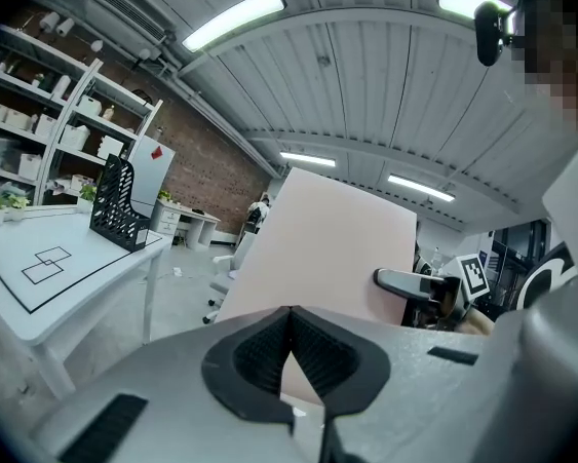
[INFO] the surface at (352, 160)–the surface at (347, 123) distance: 1.1 m
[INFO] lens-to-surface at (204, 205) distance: 3.4 m
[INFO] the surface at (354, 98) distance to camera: 1.6 m
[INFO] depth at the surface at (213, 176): 3.3 m
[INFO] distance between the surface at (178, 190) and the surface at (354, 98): 3.4 m
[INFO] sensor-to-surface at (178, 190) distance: 2.7 m
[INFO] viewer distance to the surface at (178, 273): 1.8 m
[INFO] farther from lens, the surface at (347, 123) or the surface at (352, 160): The surface at (352, 160)
